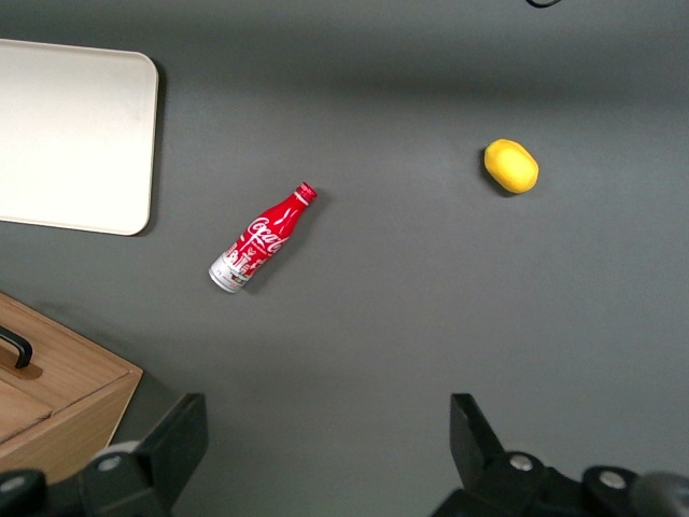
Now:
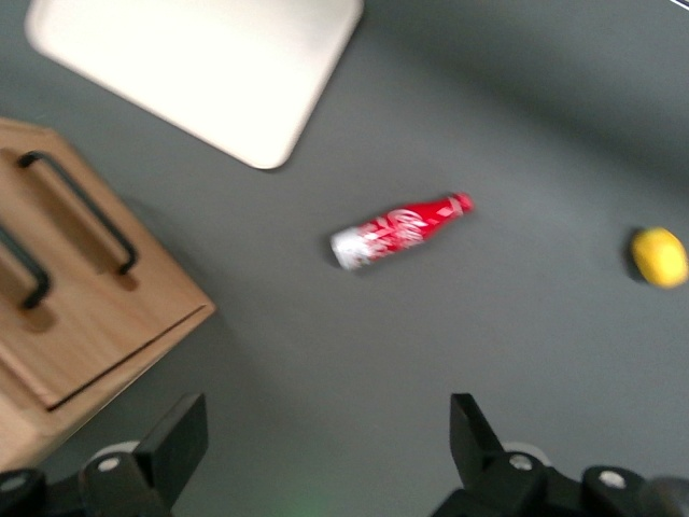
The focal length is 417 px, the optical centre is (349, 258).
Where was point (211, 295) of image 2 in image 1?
[135, 361]
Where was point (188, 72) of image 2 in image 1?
[46, 180]
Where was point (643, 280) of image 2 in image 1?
[507, 192]
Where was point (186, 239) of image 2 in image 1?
[97, 320]
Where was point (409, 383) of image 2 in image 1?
[342, 375]
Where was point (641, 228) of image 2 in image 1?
[485, 147]
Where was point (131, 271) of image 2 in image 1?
[33, 363]
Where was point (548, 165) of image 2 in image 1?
[374, 127]
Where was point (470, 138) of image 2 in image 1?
[295, 134]
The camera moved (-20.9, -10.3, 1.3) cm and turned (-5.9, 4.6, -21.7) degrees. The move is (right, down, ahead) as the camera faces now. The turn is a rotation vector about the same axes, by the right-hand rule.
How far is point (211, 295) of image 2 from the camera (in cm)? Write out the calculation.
Same point in image 1: (135, 361)
Lens distortion: small
With the camera's turn undone = (135, 361) rotated by (5.9, -4.6, 21.7) degrees = (78, 226)
Parallax in x = 78 - 211 = -133 px
Pixels from centre = 78 - 349 = -271 px
Depth = (focal length * move right - pixels from centre * move ahead) / parallax = (417 * (-20.9) - (-271) * 1.3) / (-133) = (-8715.3 - (-352.3)) / (-133) = -8363 / (-133) = 62.9 cm
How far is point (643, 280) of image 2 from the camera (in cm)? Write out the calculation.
Same point in image 1: (507, 192)
Lens distortion: small
With the camera's turn undone = (507, 192) rotated by (5.9, -4.6, 21.7) degrees = (493, 207)
Parallax in x = 493 - 643 = -150 px
Pixels from centre = 493 - 349 = 144 px
Depth = (focal length * move right - pixels from centre * move ahead) / parallax = (417 * (-20.9) - 144 * 1.3) / (-150) = (-8715.3 - 187.2) / (-150) = -8902.5 / (-150) = 59.4 cm
